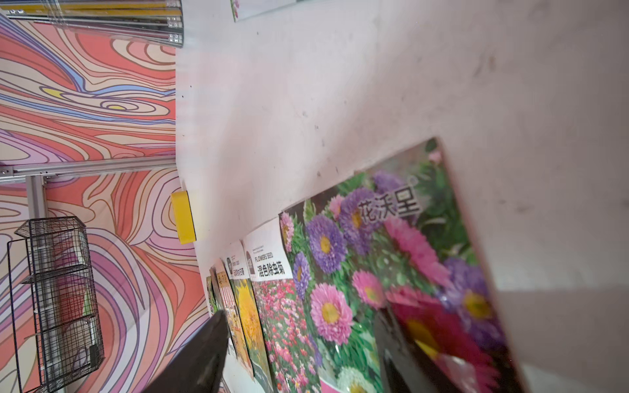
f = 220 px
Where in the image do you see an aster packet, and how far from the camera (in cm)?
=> (374, 259), 9.6 centimeters
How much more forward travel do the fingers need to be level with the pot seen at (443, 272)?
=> I don't see any pot in this image.
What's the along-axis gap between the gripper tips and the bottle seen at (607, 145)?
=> No bottle in view, so I can't say.
